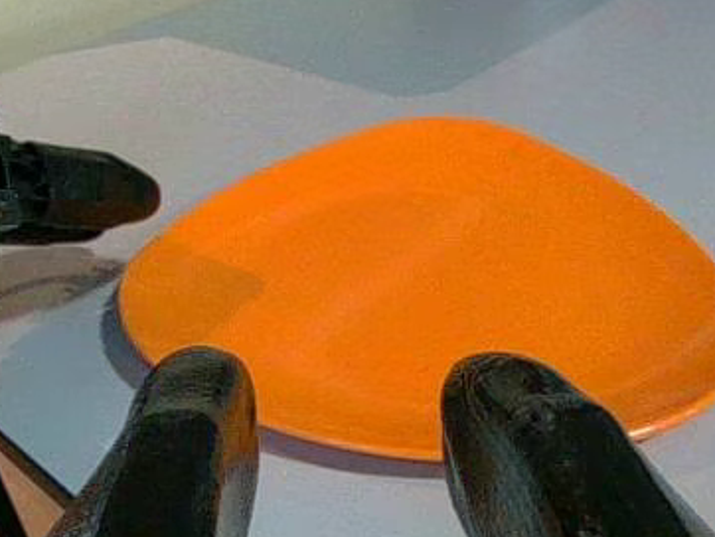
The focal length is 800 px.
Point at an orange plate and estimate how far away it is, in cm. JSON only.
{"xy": [407, 247], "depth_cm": 34.4}
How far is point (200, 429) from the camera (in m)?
0.075
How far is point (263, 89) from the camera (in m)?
0.506
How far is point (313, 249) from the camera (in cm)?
34.0
